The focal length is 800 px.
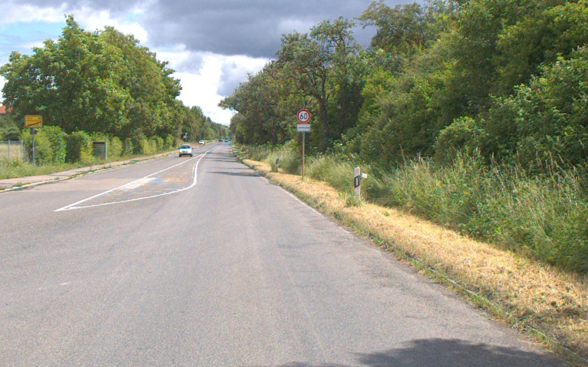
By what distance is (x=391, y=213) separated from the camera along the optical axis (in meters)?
17.6

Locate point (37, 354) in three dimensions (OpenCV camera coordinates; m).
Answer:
(-1.88, 1.20, 5.80)

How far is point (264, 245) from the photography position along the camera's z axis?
12.8 meters

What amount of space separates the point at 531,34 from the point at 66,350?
16.6 meters

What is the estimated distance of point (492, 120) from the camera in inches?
732

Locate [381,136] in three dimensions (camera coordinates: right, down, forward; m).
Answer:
(3.49, -1.80, 32.06)

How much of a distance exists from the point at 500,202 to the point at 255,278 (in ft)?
20.3

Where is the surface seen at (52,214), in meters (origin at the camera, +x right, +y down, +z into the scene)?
(-5.27, 0.65, 17.22)

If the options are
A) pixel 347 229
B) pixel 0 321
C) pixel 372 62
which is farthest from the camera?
pixel 372 62

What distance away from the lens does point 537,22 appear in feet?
64.8

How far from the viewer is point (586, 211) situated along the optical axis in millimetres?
10795

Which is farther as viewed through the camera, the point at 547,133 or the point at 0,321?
the point at 547,133

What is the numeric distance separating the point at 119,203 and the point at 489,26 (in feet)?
36.6

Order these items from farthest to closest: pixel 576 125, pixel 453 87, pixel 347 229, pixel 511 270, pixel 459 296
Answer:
pixel 453 87 > pixel 347 229 > pixel 576 125 > pixel 511 270 > pixel 459 296

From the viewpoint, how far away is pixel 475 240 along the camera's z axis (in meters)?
13.4

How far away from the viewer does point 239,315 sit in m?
7.41

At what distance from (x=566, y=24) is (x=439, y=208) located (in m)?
5.56

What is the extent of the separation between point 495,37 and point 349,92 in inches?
905

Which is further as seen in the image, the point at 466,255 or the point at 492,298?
the point at 466,255

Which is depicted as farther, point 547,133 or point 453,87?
point 453,87

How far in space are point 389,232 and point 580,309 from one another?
6374 millimetres

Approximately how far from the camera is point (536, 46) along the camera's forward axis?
20.6 metres

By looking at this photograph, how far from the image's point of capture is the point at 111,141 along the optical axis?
76.4 metres
